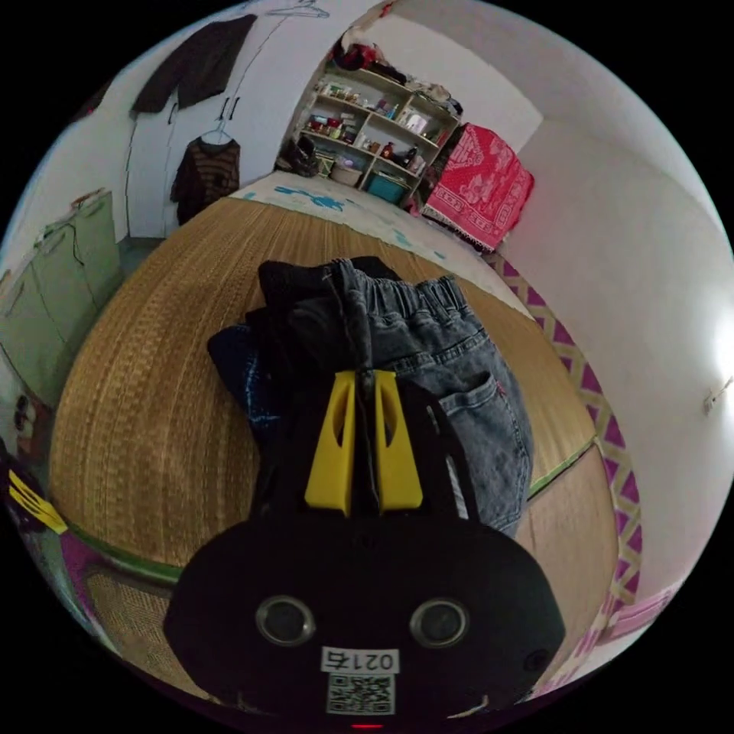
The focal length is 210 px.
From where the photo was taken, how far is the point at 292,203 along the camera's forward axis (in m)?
0.735

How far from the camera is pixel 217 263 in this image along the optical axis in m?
0.371

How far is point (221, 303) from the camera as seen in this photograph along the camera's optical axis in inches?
12.76

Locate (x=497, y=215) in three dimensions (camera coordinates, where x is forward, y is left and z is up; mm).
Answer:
(1596, -1286, 1575)

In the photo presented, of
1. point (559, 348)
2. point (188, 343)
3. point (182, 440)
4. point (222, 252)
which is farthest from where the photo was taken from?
point (559, 348)

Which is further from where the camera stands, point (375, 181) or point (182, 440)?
point (375, 181)

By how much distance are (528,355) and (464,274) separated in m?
0.595

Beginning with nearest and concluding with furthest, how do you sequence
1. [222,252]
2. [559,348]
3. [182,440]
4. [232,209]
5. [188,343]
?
[182,440] < [188,343] < [222,252] < [232,209] < [559,348]

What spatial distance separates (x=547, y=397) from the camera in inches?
29.01

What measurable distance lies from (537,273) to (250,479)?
235.5 centimetres

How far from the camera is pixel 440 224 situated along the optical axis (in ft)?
5.687

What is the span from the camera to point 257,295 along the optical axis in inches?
14.51

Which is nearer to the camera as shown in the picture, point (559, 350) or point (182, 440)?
point (182, 440)

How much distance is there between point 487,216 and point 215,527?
2607 mm

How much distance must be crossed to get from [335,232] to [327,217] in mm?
163

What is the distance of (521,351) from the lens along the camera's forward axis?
85.9 cm

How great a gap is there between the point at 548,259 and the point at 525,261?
0.251 m

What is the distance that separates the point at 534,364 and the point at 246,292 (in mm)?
1144

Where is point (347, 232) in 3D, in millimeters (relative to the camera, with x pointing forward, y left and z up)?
(740, 85, 544)

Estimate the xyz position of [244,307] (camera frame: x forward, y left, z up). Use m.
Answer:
(0.341, 0.224, 0.116)

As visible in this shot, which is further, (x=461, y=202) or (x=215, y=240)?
(x=461, y=202)

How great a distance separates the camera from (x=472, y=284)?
3.570ft

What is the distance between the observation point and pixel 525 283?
1.616 metres
